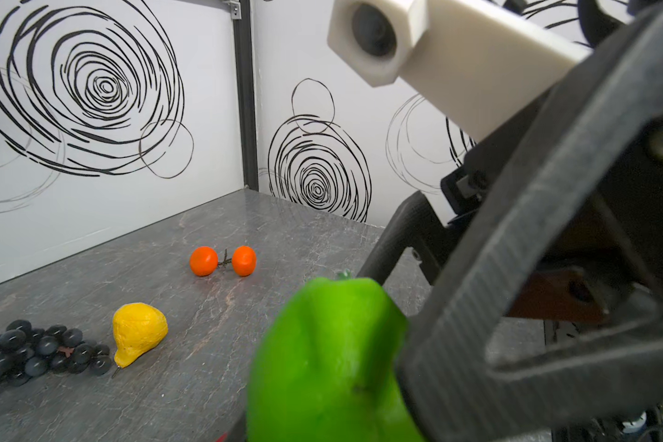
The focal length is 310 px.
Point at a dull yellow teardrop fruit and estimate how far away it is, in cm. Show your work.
Location: (140, 323)
Edges: (118, 309), (147, 350)
Apparent span = sqrt((147 - 118)^2 + (350 - 309)^2) = 50 px
Actual span ≈ 5.3 cm
Distance from the camera = focal length * actual span / apparent span = 310 * 5.3 / 50 = 32.9 cm
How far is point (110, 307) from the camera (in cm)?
42.2
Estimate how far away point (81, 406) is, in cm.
30.4
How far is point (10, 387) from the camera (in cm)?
31.5
